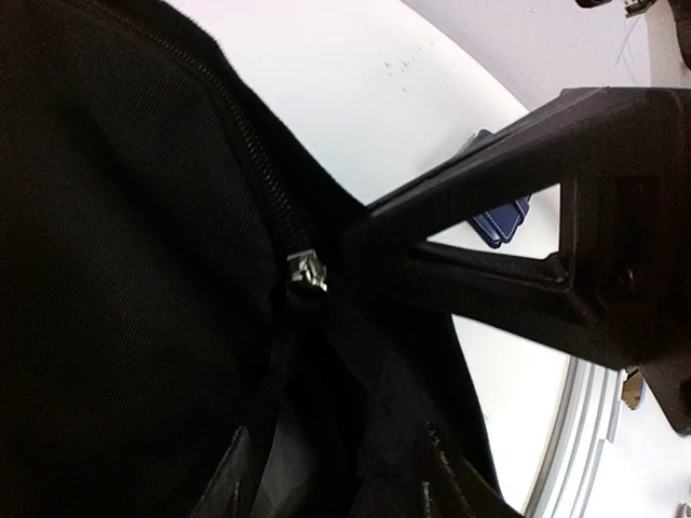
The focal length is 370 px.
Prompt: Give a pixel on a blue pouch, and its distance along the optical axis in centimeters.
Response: (499,221), 27.9 centimetres

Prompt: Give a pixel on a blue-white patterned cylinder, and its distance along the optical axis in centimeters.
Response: Not visible

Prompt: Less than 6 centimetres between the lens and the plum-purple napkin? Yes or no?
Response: Not in this picture

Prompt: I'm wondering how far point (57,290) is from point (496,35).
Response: 51.7 centimetres

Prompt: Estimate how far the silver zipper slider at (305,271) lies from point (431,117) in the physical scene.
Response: 27.1 centimetres

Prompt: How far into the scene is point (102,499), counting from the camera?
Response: 8.9 centimetres

